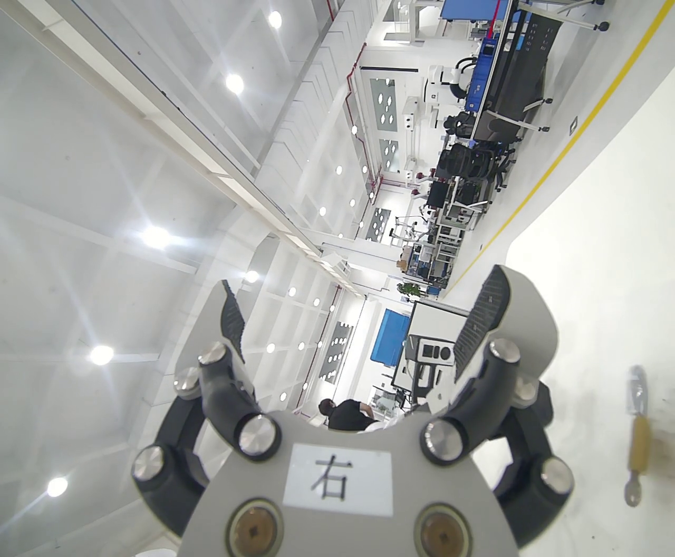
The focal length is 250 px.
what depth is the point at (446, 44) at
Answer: 4845 mm
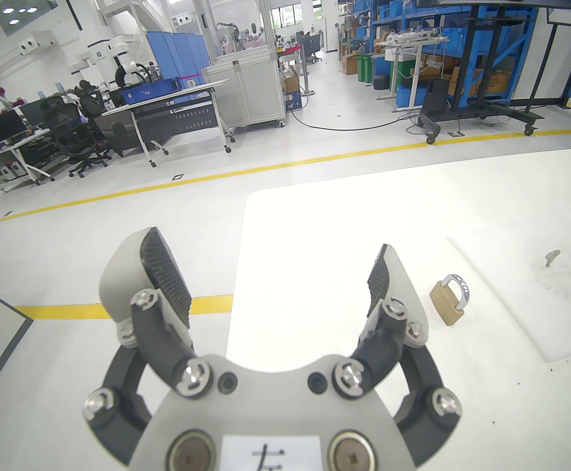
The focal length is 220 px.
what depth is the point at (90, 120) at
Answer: 3277 mm
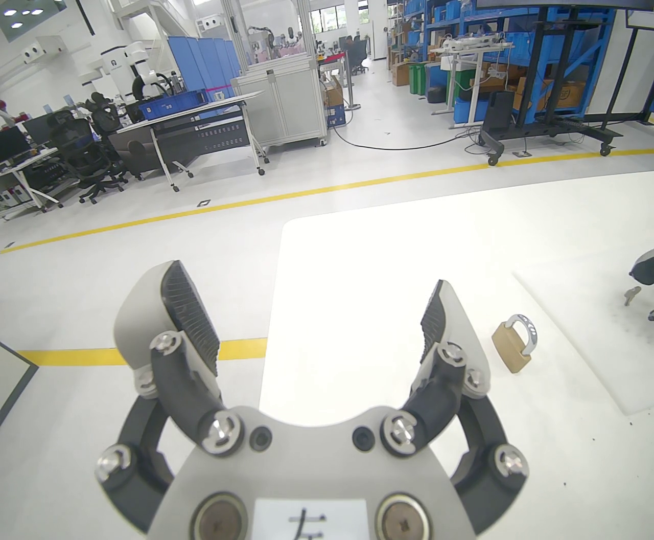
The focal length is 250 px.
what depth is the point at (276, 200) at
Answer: 2317 mm
